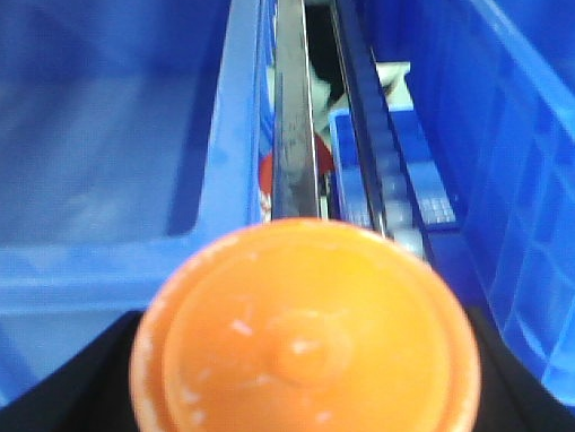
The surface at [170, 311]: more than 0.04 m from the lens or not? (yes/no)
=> yes
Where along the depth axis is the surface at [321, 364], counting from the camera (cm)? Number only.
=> 8.2
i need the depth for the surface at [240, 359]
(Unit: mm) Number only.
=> 82
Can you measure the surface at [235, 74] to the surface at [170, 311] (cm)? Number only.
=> 17.8
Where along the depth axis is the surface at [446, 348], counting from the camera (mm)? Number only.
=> 83
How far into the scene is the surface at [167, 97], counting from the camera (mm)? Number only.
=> 551
